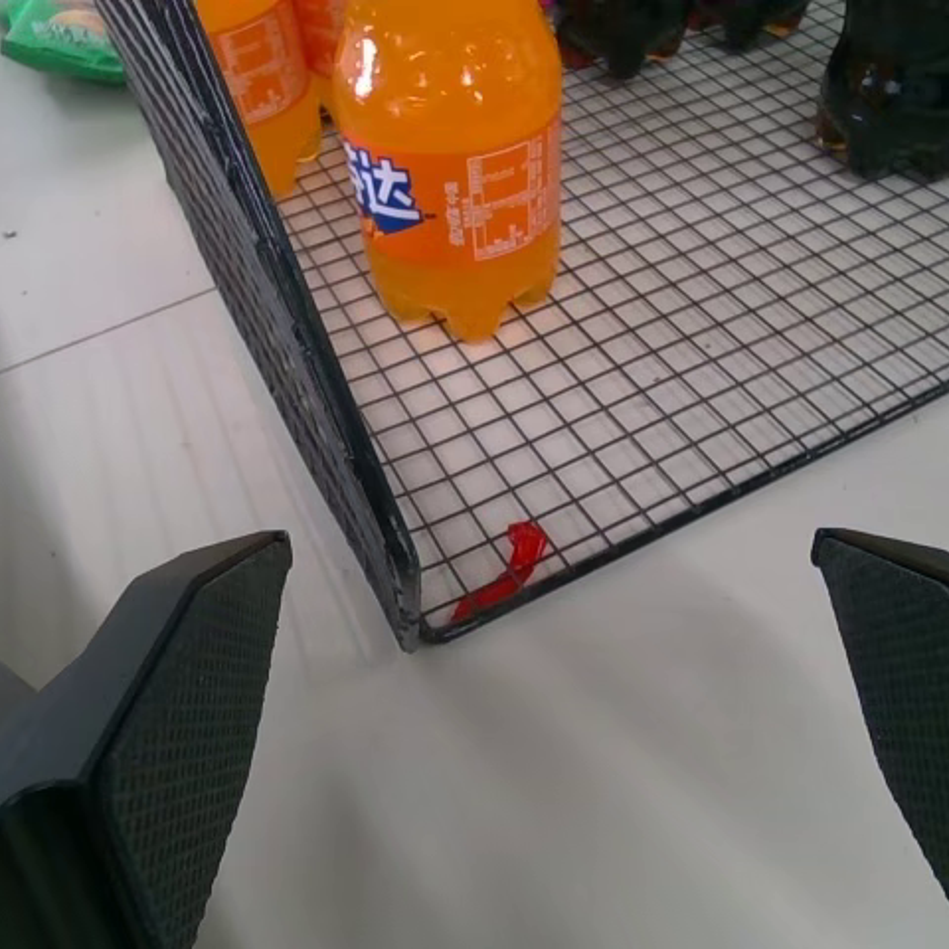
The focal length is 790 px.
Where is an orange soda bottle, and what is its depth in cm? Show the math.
Location: (453, 159)
Endpoints: (350, 171), (558, 171)
Apparent span = 558 - 350 = 208 px
Real span: about 5.6 cm
Depth = focal length * real span / apparent span = 790 * 5.6 / 208 = 21.3 cm
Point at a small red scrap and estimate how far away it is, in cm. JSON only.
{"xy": [526, 548], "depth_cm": 19.9}
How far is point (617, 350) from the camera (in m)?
0.242
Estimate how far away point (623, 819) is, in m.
0.155
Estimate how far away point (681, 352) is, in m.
0.239
